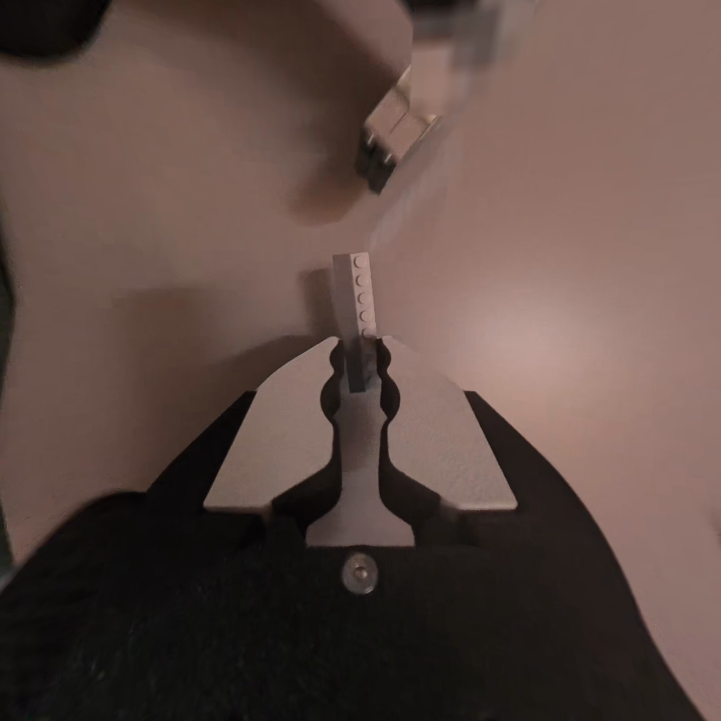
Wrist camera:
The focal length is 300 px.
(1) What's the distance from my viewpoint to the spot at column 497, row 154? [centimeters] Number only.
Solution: 16.9
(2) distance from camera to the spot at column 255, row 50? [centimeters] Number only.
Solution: 16.5
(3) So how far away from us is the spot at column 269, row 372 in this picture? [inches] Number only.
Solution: 7.1
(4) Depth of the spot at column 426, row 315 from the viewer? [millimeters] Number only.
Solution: 177
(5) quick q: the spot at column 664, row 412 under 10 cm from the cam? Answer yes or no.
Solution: No.
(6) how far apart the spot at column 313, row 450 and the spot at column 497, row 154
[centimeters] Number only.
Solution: 18.8
